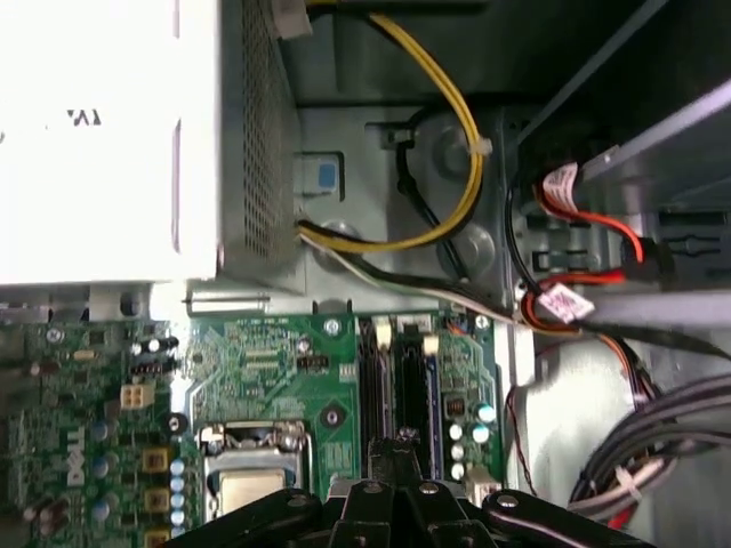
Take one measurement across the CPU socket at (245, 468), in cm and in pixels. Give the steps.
Real size: about 5.0 cm
Opposite edges: (204, 473), (312, 462)
Apparent size = sqrt((312 - 204)^2 + (473 - 462)^2) = 109 px
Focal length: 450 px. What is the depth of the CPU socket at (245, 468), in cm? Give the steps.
Depth = focal length * real size / apparent size = 450 * 5.0 / 109 = 20.6 cm
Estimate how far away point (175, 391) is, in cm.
21.5
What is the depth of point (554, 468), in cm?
23.4
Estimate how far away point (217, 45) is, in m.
0.081
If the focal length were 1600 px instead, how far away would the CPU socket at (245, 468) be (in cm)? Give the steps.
Depth = focal length * real size / apparent size = 1600 * 5.0 / 109 = 73.4 cm
